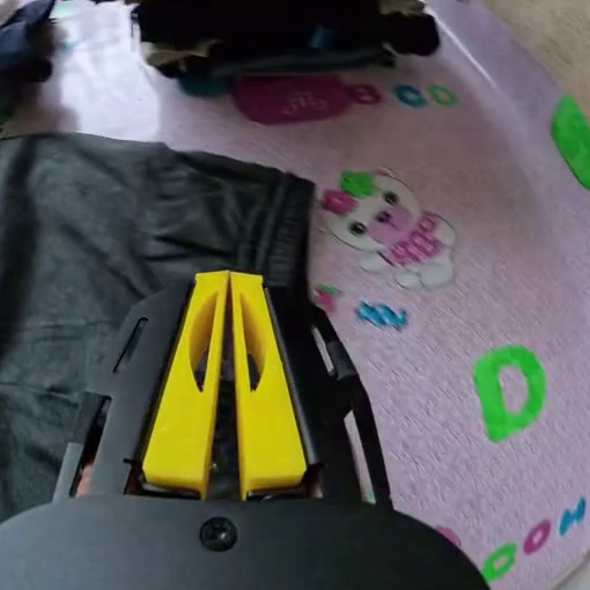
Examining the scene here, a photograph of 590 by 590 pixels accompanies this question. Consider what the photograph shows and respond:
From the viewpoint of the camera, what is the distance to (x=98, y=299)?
0.823ft

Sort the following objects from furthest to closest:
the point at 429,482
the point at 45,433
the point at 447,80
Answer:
the point at 447,80
the point at 429,482
the point at 45,433

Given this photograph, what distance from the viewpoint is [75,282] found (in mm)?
251

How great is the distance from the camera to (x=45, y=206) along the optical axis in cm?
26.5

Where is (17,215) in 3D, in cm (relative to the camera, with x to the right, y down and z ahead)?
(-29.6, -8.6, 25.8)

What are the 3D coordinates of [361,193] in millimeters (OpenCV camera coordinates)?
(72, -103, 330)

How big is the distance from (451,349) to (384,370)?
0.244 feet

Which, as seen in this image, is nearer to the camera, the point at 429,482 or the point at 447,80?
the point at 429,482

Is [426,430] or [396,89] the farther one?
[396,89]

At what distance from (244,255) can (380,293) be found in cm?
12.9

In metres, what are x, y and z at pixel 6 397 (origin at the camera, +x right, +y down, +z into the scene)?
(-0.247, 0.097, 0.202)

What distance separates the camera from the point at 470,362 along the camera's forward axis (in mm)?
296

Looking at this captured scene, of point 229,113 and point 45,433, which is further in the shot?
point 229,113

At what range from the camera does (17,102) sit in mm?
313

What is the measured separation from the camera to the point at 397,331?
292 mm

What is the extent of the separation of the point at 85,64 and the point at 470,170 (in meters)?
0.57

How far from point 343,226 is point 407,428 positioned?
19.4 cm

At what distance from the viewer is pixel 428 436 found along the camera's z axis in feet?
0.88

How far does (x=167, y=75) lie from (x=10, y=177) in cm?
24.0

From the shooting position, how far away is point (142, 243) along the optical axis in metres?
0.27

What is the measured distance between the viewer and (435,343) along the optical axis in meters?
0.29

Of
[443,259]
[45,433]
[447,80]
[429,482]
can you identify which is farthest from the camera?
[447,80]

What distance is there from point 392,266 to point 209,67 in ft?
1.05
